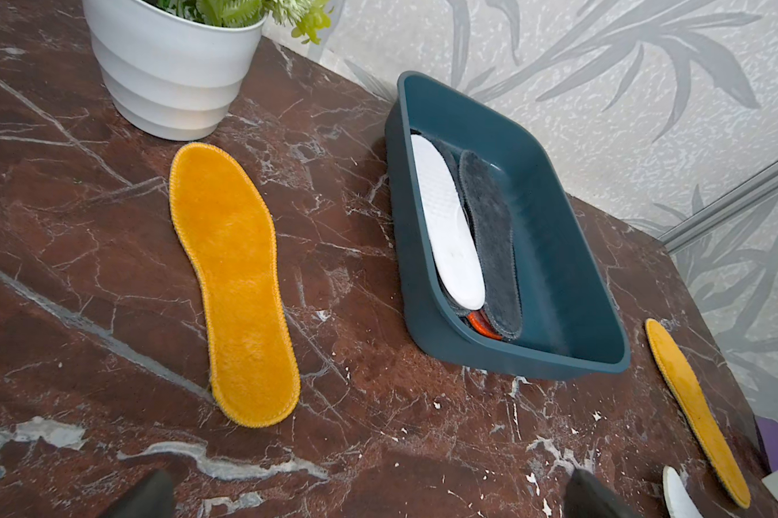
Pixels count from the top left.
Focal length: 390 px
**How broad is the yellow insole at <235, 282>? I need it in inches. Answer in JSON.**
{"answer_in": 2.3}

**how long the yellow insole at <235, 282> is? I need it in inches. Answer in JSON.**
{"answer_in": 9.4}

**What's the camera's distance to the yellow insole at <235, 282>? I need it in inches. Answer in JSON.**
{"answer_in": 11.7}

